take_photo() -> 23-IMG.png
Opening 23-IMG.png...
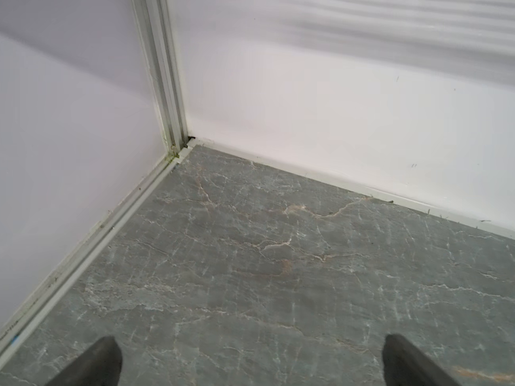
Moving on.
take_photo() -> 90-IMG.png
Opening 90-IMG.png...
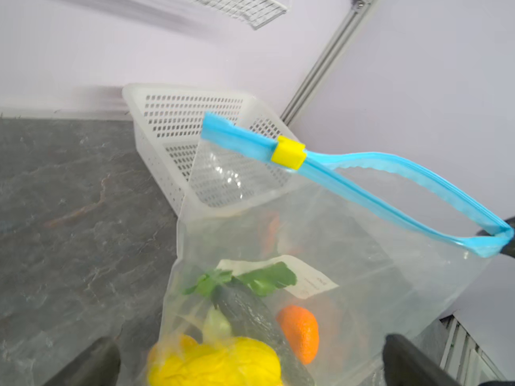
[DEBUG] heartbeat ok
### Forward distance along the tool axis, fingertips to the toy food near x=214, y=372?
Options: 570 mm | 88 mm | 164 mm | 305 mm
88 mm

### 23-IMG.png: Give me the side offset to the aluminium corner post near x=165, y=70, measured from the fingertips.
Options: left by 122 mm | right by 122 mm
left by 122 mm

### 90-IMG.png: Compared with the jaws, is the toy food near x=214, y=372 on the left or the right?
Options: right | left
left

